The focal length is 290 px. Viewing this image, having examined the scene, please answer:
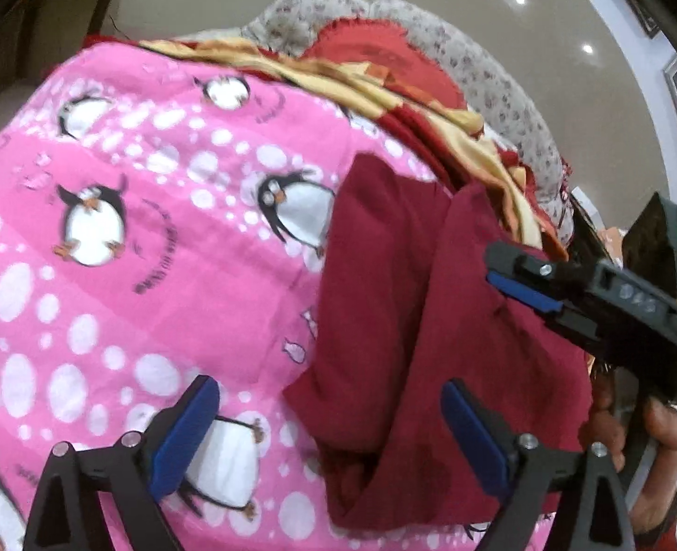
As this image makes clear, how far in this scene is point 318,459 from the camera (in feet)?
0.380

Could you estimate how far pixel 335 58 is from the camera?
48.1 cm

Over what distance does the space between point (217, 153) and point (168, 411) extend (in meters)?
0.138

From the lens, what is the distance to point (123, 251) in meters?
0.099

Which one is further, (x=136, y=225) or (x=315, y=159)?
(x=315, y=159)

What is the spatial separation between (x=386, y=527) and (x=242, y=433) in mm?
82

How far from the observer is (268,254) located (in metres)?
0.148

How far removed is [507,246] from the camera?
5.81 inches

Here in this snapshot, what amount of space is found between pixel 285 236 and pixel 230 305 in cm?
5.2

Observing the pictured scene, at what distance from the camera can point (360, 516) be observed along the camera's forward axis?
0.093 metres

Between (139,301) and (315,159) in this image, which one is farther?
(315,159)

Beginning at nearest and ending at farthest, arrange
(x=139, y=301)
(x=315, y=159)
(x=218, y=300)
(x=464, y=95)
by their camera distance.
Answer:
(x=139, y=301) → (x=218, y=300) → (x=315, y=159) → (x=464, y=95)

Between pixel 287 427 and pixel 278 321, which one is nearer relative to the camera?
pixel 287 427

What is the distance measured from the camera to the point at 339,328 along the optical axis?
0.409 feet

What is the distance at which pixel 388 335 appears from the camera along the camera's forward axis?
129mm

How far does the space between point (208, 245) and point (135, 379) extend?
0.235 feet

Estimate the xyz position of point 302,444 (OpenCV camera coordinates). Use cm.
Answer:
(-1.6, 7.8, 11.6)

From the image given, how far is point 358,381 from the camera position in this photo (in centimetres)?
11.5

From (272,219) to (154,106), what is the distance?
120mm

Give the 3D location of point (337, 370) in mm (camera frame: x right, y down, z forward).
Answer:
(0, 40, 116)

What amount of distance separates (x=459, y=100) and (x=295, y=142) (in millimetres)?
539

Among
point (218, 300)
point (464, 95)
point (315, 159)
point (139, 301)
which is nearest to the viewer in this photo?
point (139, 301)

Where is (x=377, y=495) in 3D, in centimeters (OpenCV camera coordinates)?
(1.8, 9.4, 9.6)
